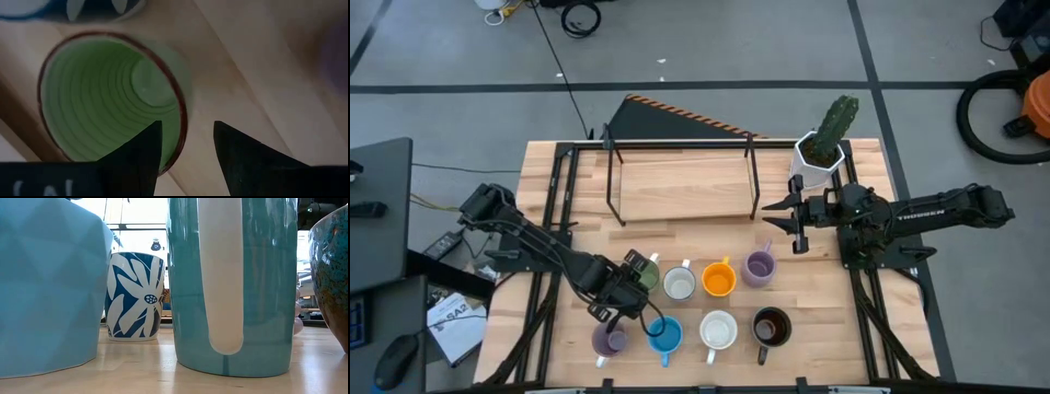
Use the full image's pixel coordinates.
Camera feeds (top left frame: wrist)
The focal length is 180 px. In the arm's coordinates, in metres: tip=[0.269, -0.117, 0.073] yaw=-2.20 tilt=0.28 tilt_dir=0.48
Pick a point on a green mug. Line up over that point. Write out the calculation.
Green mug: at (108, 103)
Spot straight below the gripper: (191, 130)
Gap right in the image ≈ -0.075 m
Gap up in the image ≈ 0.006 m
Image right, in the arm's axes = (cos(yaw), sin(yaw)) = (cos(-2.20), sin(-2.20)) = (-0.589, -0.808)
Image up, in the arm's axes = (-sin(yaw), cos(yaw)) = (0.808, -0.589)
Move = gap right × image right + gap up × image up = -0.075 × (-0.589, -0.808) + 0.006 × (0.808, -0.589) = (0.049, 0.057) m
Goal = tip + move = (0.269, -0.117) + (0.049, 0.057) = (0.318, -0.060) m
Distance to move = √(0.049² + 0.057²) = 0.075 m
Lined up to begin with (within 0.02 m)? 0.075 ≥ 0.02, so no
